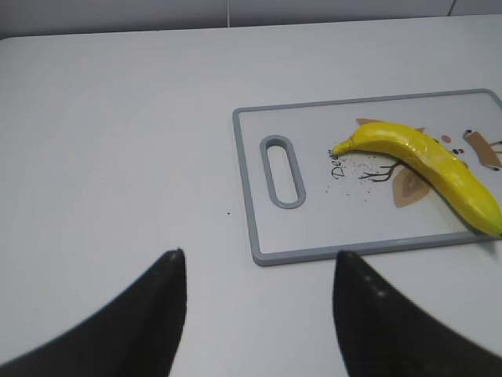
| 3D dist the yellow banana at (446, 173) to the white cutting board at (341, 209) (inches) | 4 |
